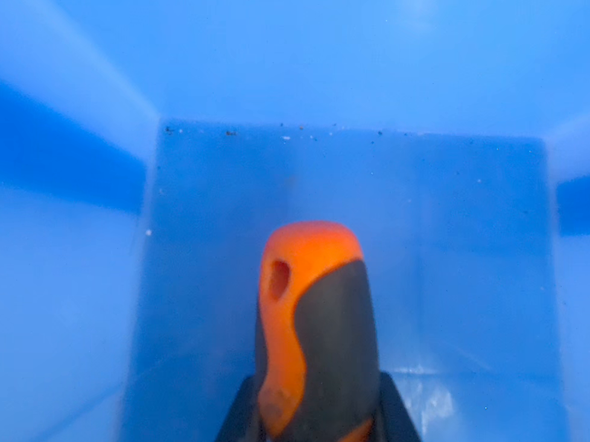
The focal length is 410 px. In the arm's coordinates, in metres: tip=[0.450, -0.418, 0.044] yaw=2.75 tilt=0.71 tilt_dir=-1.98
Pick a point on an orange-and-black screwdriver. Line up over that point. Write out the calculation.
Orange-and-black screwdriver: at (317, 326)
Where the gripper would land: (311, 397)
Offset right in the picture ≈ 0.002 m
Offset up in the picture ≈ 0.017 m
Picture right, in the arm's axes = (cos(yaw), sin(yaw)) = (cos(2.75), sin(2.75)) = (-0.924, 0.382)
Picture up, in the arm's axes = (-sin(yaw), cos(yaw)) = (-0.382, -0.924)
Move = offset right * picture right + offset up * picture up = 0.002 * (-0.924, 0.382) + 0.017 * (-0.382, -0.924) = (-0.008, -0.015) m
Target = tip + move = (0.450, -0.418) + (-0.008, -0.015) = (0.442, -0.433) m
Length of the move = sqrt((-0.008)^2 + (-0.015)^2) = 0.017 m
Lined up already (within 0.02 m)? 0.017 < 0.02, so yes
